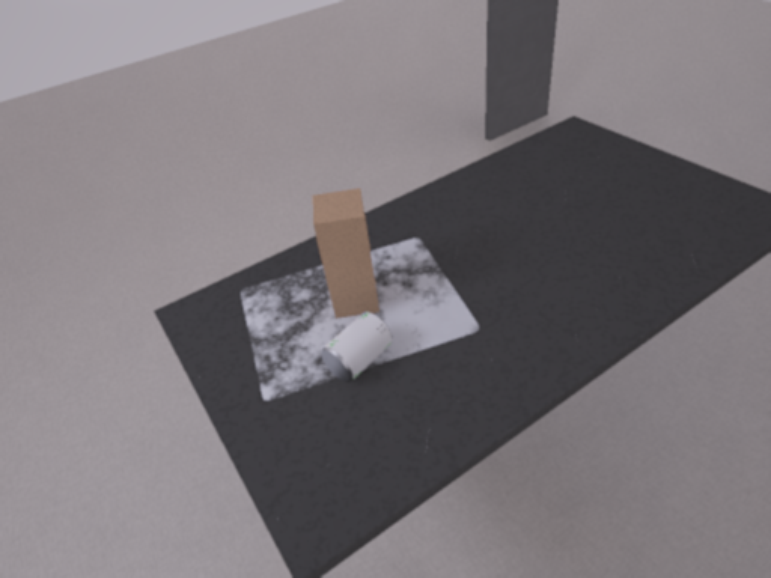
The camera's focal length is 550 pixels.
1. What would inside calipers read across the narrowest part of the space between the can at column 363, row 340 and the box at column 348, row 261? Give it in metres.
0.052
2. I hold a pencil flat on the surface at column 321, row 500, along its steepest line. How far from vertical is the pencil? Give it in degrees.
90
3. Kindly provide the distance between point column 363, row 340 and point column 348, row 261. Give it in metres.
0.149
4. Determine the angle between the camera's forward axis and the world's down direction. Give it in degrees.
48
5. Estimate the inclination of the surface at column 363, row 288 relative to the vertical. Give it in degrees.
0
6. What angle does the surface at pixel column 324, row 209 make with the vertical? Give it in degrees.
90
